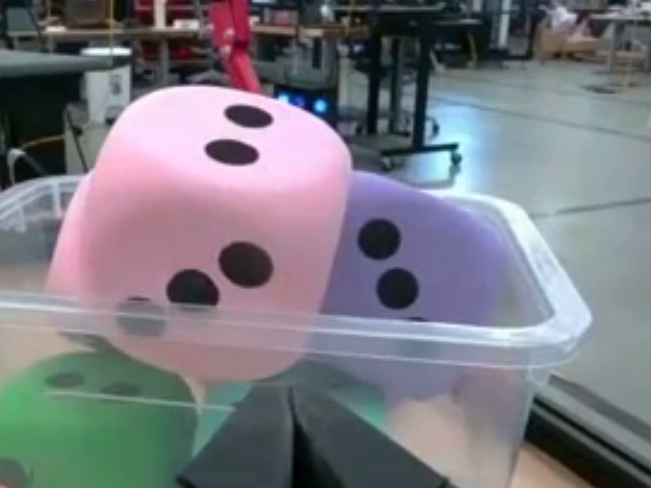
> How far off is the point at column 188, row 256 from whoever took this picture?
24.1 cm
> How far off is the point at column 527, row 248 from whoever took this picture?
32.6 cm
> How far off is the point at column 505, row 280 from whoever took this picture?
33.2 cm
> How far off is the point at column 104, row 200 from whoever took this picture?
24.1 cm
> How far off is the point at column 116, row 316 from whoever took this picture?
24.4 cm
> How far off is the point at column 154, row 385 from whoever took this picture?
26.4 cm
